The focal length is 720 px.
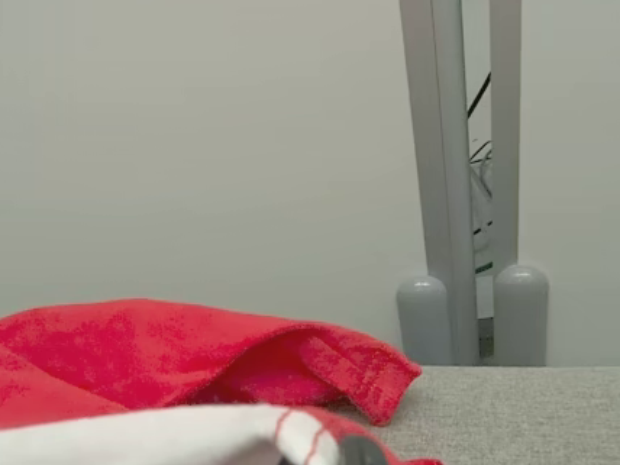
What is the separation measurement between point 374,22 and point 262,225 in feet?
0.53

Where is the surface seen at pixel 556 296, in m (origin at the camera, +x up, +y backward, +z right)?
(-0.047, -0.536, 0.184)

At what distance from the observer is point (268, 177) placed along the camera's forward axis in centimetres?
53.0

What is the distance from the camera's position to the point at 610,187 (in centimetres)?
48.7

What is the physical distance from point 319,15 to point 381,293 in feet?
0.66

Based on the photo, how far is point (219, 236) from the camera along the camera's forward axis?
561 millimetres

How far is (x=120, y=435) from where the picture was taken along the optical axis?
11.4 centimetres

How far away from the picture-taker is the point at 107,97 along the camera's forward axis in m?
0.53

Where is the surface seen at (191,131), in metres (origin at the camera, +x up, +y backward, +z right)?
(0.067, -0.524, -0.082)

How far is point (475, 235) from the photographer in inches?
20.75

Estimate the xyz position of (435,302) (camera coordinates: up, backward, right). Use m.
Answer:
(-0.052, -0.544, 0.094)

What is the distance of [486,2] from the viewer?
0.45 metres

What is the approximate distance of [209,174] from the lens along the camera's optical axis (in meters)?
0.54

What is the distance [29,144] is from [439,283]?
0.32 metres

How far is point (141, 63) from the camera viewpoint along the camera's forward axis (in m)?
0.51

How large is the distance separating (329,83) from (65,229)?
0.25 m

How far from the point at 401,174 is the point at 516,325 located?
14.6 centimetres

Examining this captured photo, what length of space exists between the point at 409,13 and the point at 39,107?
0.872 feet
